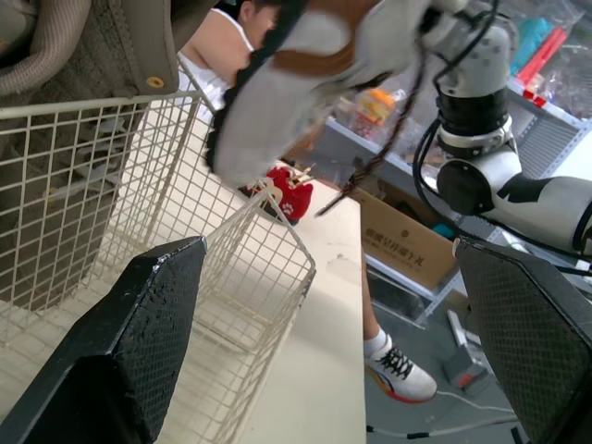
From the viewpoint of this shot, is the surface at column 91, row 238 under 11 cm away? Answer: no
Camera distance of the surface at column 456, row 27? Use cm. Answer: around 28.5 cm
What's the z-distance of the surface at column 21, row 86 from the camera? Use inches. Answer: around 4.9 in
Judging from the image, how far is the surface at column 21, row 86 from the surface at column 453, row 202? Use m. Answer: around 0.411 m
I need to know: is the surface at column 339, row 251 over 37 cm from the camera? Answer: yes
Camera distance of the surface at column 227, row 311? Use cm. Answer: around 36.7 cm
